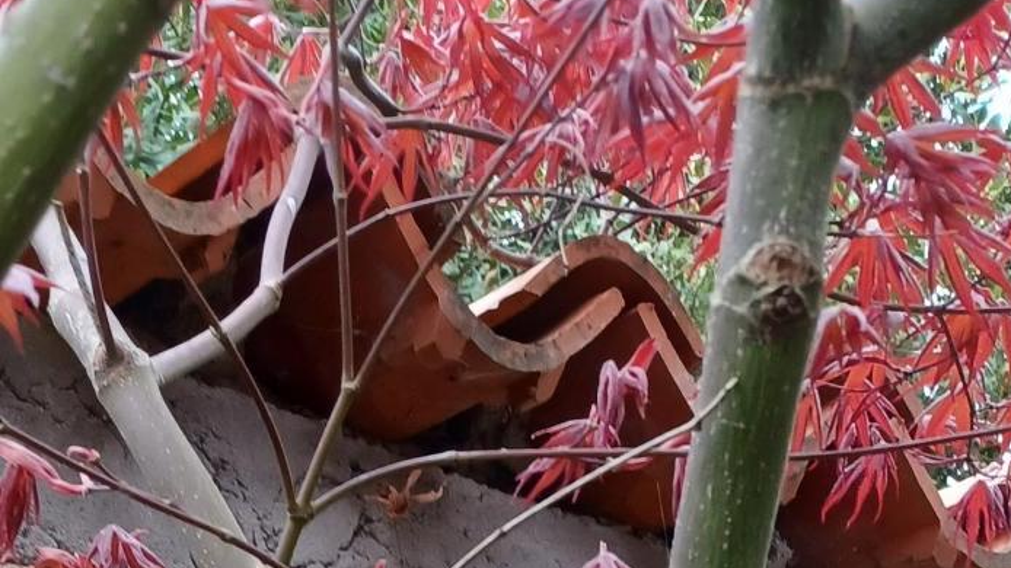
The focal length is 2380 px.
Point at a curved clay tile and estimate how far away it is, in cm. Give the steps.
Location: (443, 322)
Edge pixels: (251, 340), (679, 309)
Size in the image = √((679 − 251)² + (340 − 309)²) = 429 px
Real size ≈ 31.9 cm
Distance = focal length × real size / size in the image = 2380 × 31.9 / 429 = 177.0 cm
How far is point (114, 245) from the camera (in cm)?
163.4
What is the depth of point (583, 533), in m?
2.002
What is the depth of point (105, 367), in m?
1.532
